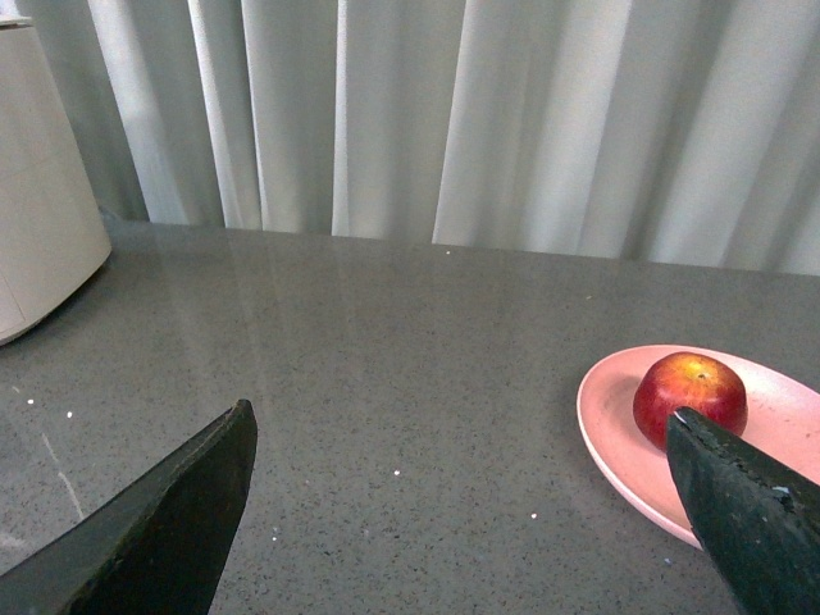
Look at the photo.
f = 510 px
Tell me whether the jaws would still fall short of the apple once pushed 0.49 metres along their axis. (Y/N) Answer: N
How far sideways must you move the gripper to be aligned with the apple? Round it. Answer: right 0.20 metres
